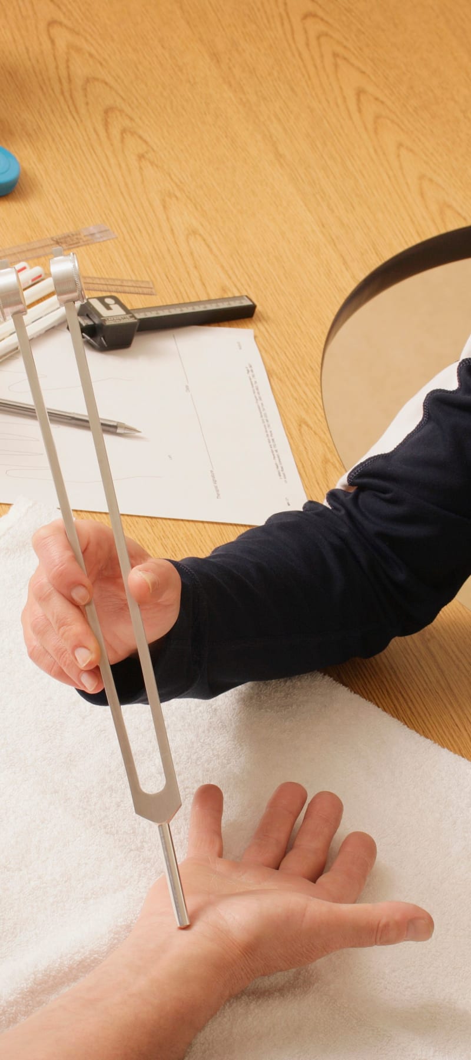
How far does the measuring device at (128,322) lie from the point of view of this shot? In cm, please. 94.7cm.
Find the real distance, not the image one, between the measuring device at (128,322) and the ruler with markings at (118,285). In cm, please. 6.9cm.
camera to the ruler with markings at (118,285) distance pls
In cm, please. 100.5cm.
